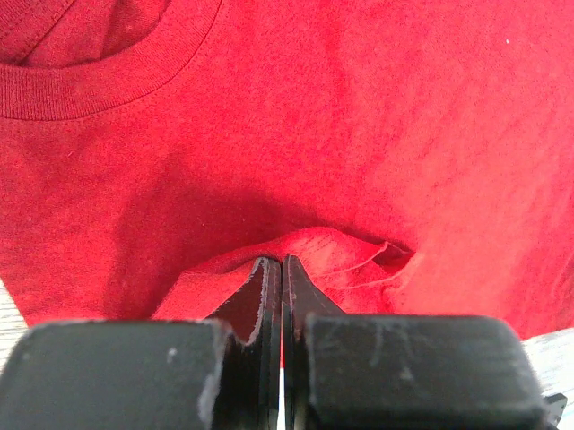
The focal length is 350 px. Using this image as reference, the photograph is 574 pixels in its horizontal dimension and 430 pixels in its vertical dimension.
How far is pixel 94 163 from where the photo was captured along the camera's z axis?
0.15 metres

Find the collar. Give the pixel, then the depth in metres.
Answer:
(108, 85), 0.144 metres

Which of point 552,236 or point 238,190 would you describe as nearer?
point 238,190

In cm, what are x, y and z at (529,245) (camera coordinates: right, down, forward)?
(24.2, 2.8, 34.9)

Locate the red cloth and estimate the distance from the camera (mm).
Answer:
(332, 252), 198 mm

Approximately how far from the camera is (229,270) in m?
0.18

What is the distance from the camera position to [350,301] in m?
0.23

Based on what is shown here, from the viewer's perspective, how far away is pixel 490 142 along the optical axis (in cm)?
27.4

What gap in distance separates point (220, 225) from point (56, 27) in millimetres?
108

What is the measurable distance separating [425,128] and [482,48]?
2.77 inches

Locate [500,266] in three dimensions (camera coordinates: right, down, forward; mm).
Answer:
(205, 48, 336)

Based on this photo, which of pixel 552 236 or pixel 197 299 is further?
pixel 552 236

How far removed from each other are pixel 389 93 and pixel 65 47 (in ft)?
0.56

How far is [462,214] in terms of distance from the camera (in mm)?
284

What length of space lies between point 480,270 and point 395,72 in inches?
8.17

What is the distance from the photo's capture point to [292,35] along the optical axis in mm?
174

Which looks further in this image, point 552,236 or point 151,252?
point 552,236

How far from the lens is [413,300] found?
0.29m

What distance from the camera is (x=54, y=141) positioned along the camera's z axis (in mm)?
142
